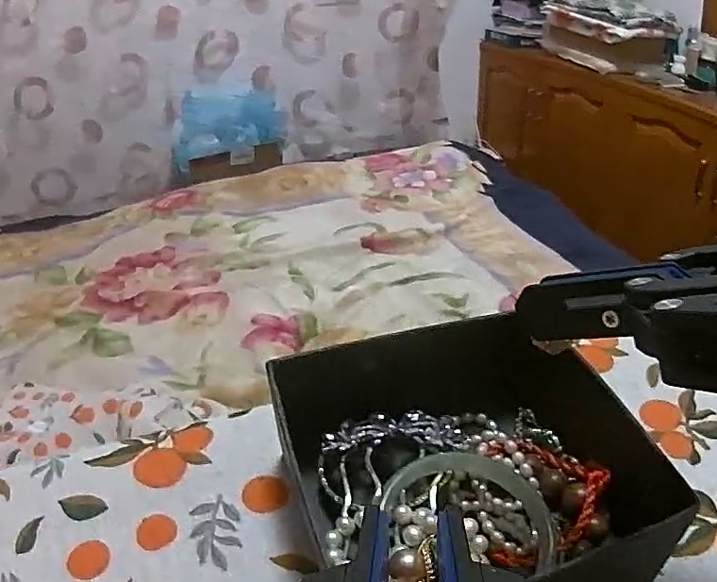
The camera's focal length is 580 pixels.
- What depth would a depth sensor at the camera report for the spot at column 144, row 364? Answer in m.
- About 0.79 m from the camera.
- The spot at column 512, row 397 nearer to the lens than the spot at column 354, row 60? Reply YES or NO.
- YES
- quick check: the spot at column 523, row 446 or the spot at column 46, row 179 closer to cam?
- The spot at column 523, row 446.
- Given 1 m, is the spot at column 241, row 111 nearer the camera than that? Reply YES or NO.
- NO
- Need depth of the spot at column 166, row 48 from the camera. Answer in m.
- Roughly 1.77 m from the viewpoint.
